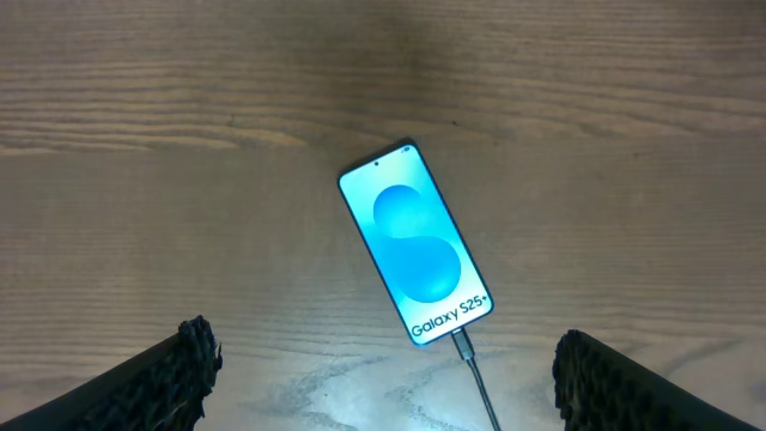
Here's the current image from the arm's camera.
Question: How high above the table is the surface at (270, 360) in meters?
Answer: ~0.000 meters

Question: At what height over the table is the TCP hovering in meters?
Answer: ~0.235 meters

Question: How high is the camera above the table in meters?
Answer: ~0.333 meters

